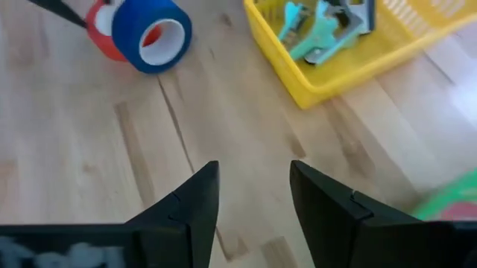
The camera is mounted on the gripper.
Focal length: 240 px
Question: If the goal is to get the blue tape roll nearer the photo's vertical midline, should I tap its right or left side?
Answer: Left

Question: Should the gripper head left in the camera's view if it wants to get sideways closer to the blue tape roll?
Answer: Yes

